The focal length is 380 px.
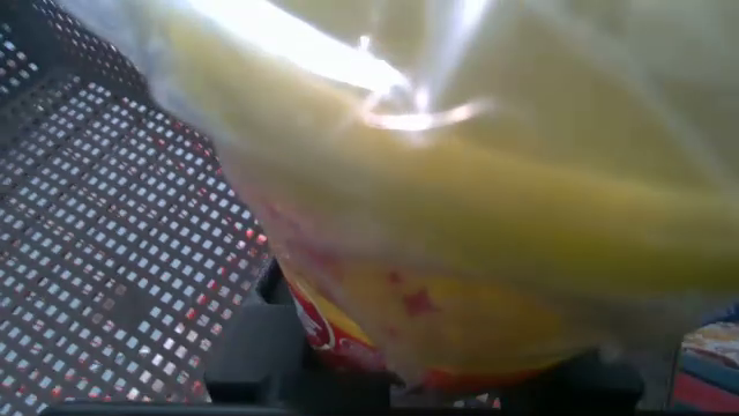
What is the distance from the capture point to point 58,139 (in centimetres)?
29.8

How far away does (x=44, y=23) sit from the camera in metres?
0.302

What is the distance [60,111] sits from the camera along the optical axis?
30.4 centimetres

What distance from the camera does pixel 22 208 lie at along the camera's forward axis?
11.12 inches

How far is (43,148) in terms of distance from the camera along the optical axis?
0.969ft

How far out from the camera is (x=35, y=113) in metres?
0.307

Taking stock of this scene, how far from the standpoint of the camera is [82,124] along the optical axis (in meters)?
0.305
